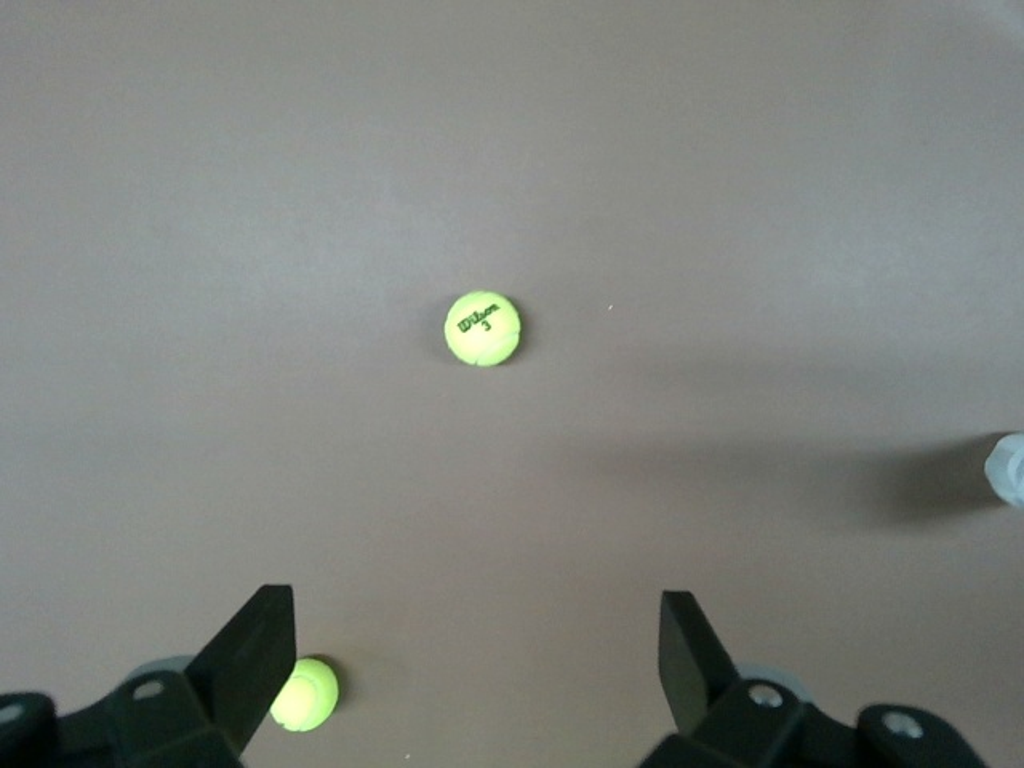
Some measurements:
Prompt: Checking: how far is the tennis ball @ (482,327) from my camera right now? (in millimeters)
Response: 546 mm

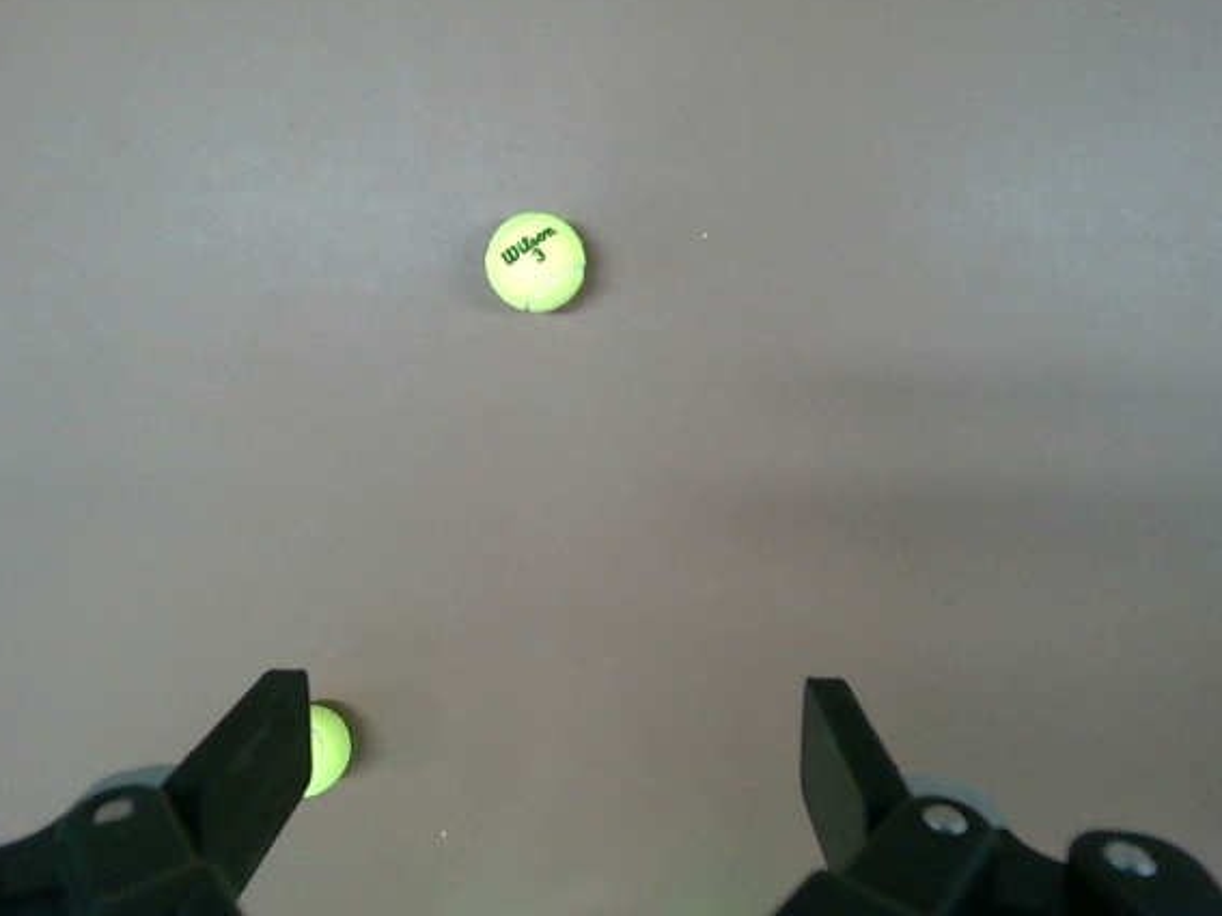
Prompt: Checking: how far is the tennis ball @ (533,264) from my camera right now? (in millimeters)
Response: 559 mm

